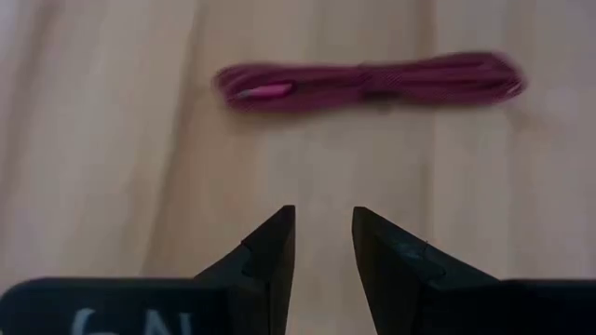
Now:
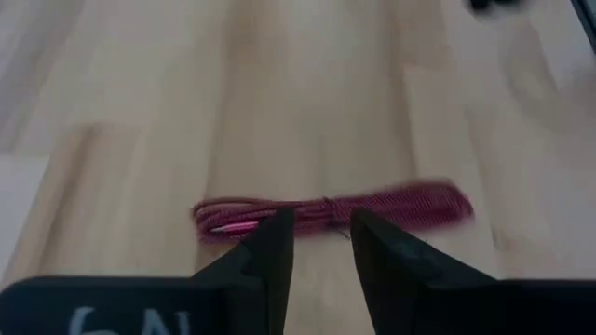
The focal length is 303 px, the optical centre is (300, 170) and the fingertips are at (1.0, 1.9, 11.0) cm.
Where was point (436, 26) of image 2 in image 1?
out of view
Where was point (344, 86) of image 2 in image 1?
out of view
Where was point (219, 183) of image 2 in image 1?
[207, 37]
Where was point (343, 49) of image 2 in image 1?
out of view
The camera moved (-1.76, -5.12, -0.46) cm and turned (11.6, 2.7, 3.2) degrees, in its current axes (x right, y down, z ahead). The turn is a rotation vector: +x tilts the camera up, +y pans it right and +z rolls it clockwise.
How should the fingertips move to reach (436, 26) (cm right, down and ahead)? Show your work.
Match in image 1: out of view, so can't triangulate
Estimated depth: about 27.2 cm
Right of the camera: about 12.4 cm
Down from the camera: about -13.1 cm
Offset = (right, down, depth) - fingertips = (12.4, -13.1, 27.2) - (1.0, 1.9, 11.0) = (11.4, -15.0, 16.2) cm
Would the fingertips close on that exact spot? no
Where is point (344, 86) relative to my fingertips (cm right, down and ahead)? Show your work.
Match in image 1: out of view, so can't triangulate
Estimated depth: about 23.0 cm
Right of the camera = (x - centre x) * depth / focal length = (344 - 300) * 23.0 / 303 = 3.3 cm
Down from the camera = (y - centre y) * depth / focal length = (86 - 170) * 23.0 / 303 = -6.4 cm
Offset = (right, down, depth) - fingertips = (3.3, -6.4, 23.0) - (1.0, 1.9, 11.0) = (2.3, -8.3, 12.0) cm
Would the fingertips close on that exact spot? no
